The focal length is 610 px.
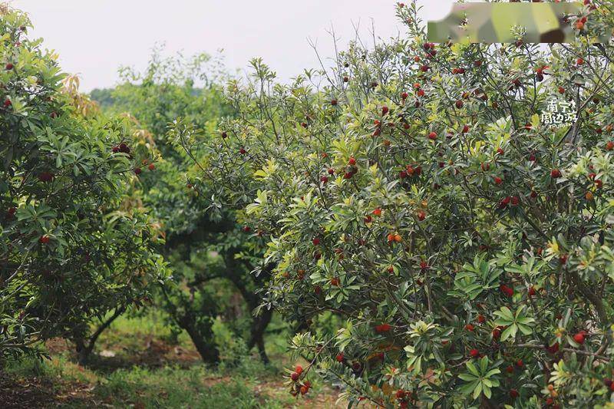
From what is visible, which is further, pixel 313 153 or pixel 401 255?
pixel 313 153

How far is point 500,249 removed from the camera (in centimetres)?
444

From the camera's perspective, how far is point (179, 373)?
10.1m

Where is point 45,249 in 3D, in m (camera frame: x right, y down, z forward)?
(-2.04, 0.35, 4.75)

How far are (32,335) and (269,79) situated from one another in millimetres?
3544

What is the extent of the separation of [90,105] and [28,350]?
8.66 feet

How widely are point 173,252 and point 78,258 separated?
18.0ft

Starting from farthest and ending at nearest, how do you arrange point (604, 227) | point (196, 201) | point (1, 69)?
point (196, 201)
point (1, 69)
point (604, 227)

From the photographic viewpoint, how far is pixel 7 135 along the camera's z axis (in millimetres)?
4445

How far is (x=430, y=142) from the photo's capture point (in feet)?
13.4

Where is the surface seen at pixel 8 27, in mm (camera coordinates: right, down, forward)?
(-2581, -1531, 5258)

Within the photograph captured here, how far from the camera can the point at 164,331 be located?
1360cm

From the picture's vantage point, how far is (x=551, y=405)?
135 inches

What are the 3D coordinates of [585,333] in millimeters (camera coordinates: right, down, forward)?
(1491, 691, 3264)

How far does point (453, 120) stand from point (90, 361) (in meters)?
8.67

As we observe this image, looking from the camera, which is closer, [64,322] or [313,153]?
[313,153]

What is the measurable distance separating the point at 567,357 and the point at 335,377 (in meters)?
1.54

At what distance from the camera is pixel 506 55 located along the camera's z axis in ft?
15.8

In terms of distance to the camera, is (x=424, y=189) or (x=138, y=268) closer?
(x=424, y=189)

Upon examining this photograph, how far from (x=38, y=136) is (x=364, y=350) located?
2.73 metres

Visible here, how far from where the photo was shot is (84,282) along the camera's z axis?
19.4ft

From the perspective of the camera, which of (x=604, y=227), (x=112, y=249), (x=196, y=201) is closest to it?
(x=604, y=227)

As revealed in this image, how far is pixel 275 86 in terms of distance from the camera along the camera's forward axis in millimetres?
6441
